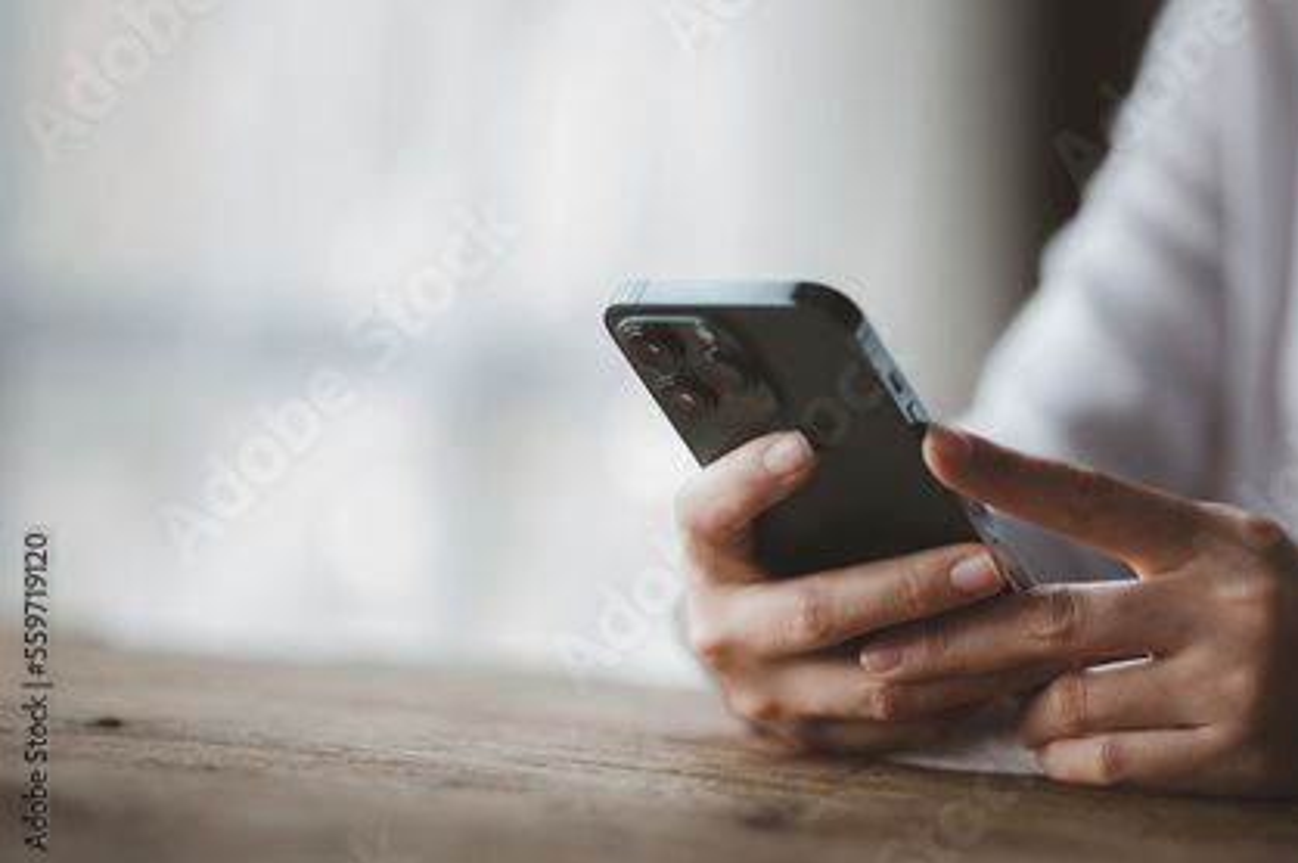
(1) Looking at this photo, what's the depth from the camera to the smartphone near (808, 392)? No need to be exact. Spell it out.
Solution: fifty centimetres
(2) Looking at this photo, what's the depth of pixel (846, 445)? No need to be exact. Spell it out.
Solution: fifty-one centimetres
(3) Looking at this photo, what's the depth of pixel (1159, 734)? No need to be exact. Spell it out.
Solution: fifty-one centimetres
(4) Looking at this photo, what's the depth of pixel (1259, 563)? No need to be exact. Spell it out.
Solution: fifty centimetres
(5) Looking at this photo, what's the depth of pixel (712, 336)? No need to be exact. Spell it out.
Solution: forty-nine centimetres
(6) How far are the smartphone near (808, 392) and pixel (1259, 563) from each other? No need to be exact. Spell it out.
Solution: thirteen centimetres
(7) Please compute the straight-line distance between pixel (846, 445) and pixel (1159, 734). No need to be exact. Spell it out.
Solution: twelve centimetres
